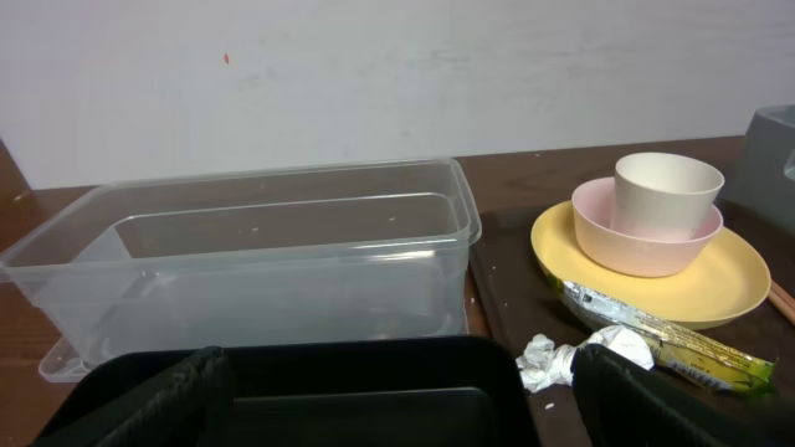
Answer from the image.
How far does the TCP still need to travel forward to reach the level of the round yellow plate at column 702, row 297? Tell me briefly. 19.2 cm forward.
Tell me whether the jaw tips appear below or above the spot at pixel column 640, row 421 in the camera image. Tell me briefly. The jaw tips appear above the spot at pixel column 640, row 421 in the camera image.
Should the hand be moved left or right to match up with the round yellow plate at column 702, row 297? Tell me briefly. I'm going with right.
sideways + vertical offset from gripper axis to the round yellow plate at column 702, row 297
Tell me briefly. Shift 24.2 cm right and 12.1 cm down.
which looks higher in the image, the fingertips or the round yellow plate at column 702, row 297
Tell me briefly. In the image, the round yellow plate at column 702, row 297 appears higher than the fingertips.
